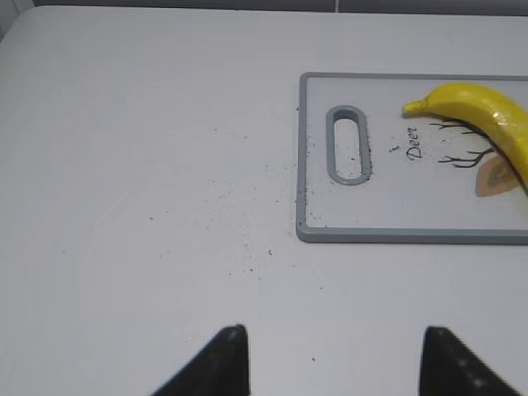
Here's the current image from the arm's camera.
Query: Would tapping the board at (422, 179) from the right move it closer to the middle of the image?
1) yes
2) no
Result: 1)
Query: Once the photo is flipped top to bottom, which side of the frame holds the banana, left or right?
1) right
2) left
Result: 1)
